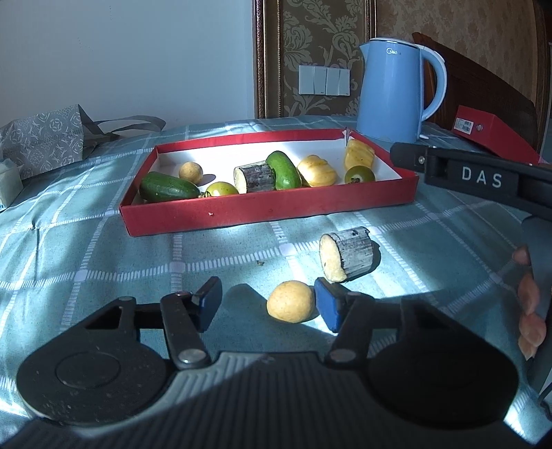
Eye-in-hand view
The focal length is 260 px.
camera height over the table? about 14.0 centimetres
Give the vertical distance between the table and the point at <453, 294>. about 0.0 centimetres
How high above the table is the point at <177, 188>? about 2.7 centimetres
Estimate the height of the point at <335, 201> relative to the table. about 1.7 centimetres
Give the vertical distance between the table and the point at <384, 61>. about 17.1 centimetres
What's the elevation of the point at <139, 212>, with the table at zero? about 2.8 centimetres
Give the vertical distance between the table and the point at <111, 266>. about 0.0 centimetres
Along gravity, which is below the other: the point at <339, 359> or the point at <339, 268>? the point at <339, 268>
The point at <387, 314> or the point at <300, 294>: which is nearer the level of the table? the point at <300, 294>
